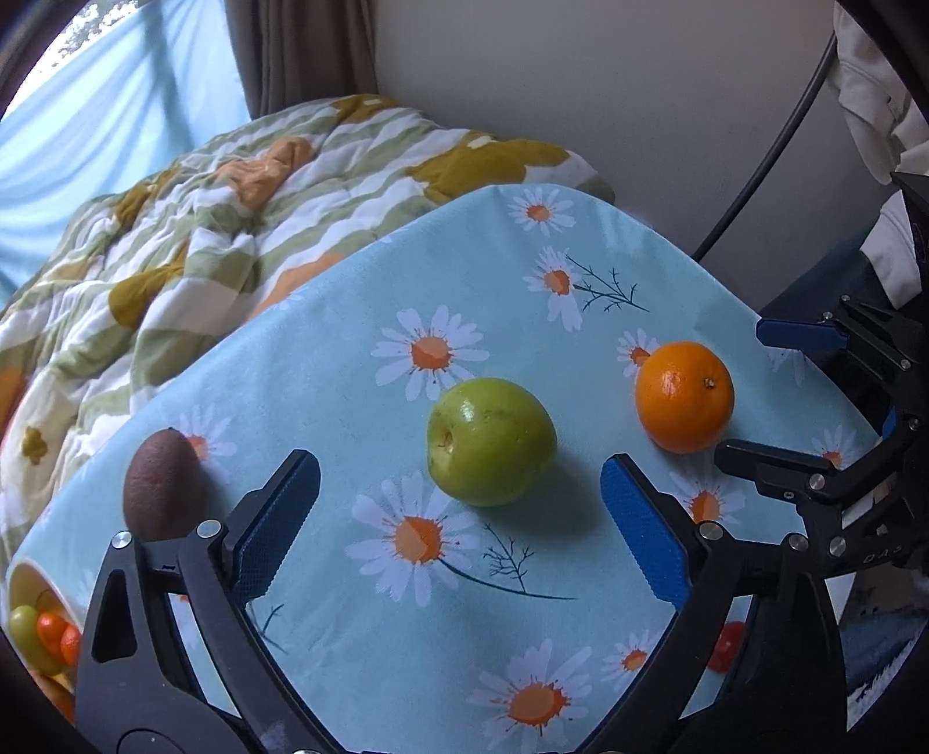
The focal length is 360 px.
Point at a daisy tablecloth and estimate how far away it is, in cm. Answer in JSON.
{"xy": [407, 638], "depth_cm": 12.0}
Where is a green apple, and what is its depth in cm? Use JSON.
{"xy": [491, 441], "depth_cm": 12.6}
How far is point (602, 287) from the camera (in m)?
0.232
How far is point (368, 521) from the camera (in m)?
0.148
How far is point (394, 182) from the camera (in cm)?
50.7
